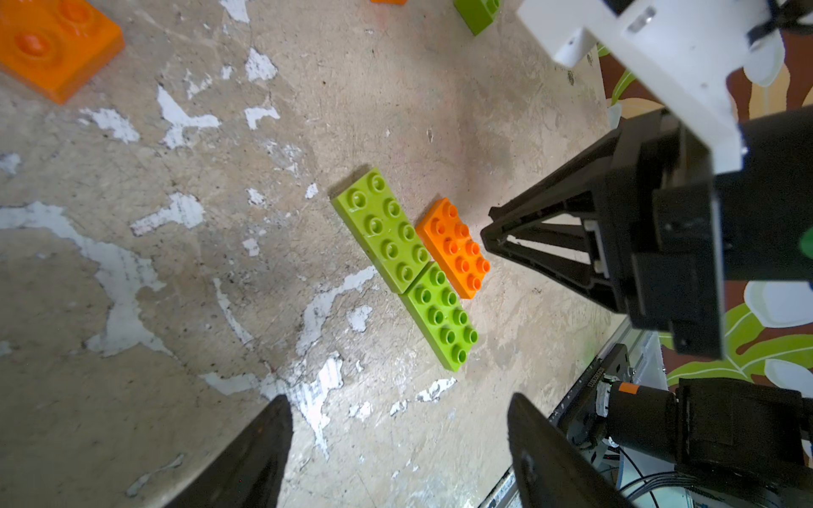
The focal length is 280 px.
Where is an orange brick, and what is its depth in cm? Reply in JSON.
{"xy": [441, 230], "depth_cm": 19.1}
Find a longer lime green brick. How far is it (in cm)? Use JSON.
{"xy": [368, 207], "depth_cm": 15.6}
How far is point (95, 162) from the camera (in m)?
0.100
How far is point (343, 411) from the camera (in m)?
0.149
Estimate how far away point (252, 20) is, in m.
0.137
